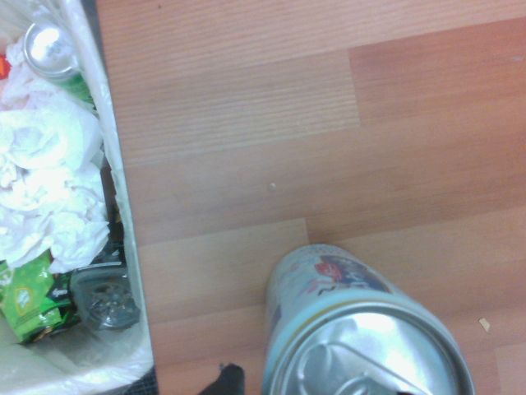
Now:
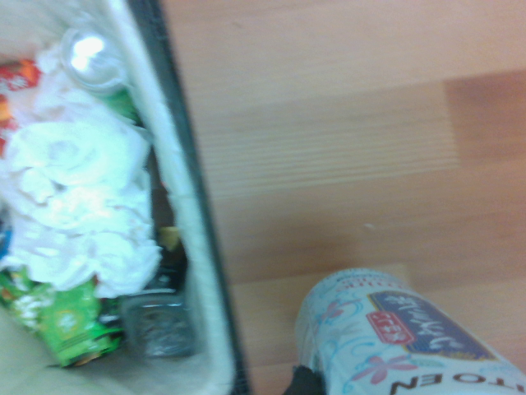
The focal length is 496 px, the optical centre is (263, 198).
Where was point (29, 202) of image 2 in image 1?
out of view
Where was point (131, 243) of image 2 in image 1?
[85, 220]
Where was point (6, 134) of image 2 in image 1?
out of view
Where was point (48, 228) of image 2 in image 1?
[10, 210]
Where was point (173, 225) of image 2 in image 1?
hidden
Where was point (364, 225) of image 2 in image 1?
[270, 184]
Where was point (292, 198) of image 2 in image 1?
[201, 162]
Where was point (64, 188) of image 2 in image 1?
[27, 171]
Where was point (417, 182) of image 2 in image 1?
[317, 141]
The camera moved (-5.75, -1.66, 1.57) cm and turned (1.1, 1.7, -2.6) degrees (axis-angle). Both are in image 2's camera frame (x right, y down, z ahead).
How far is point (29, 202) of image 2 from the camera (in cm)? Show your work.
Match in image 1: out of view, so can't triangulate
Depth by eye ~ 43.7 cm
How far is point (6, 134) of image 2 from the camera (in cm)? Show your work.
Match in image 1: out of view, so can't triangulate
Depth by eye ~ 44.6 cm
